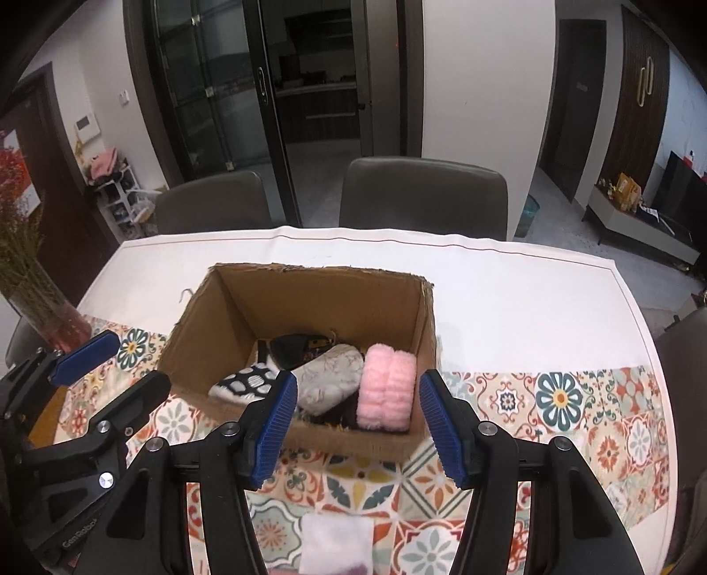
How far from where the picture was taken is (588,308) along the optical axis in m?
0.38

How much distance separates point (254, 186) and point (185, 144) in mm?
1334

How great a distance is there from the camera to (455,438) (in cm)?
7.4

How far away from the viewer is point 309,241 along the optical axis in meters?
0.53

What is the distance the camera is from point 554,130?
206.9cm

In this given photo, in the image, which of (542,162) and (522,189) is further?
(542,162)

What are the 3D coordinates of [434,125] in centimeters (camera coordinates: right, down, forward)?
(34.5, -80.8, 100.0)

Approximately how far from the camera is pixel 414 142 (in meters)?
1.09

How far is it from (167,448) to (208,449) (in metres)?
0.02

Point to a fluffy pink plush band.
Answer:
(387, 392)

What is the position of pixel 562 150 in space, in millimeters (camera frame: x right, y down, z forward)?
(2325, -1756, 2054)

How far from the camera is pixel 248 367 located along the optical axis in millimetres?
318

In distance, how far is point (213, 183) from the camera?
55.9 centimetres

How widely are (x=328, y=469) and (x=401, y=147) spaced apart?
1454mm

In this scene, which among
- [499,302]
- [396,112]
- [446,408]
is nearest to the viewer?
[446,408]

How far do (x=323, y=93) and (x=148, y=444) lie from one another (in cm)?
340.1

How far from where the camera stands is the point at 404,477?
26.3 cm

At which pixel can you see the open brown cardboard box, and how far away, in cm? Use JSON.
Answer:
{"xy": [212, 304], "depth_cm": 27.6}

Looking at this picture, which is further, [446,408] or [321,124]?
[321,124]
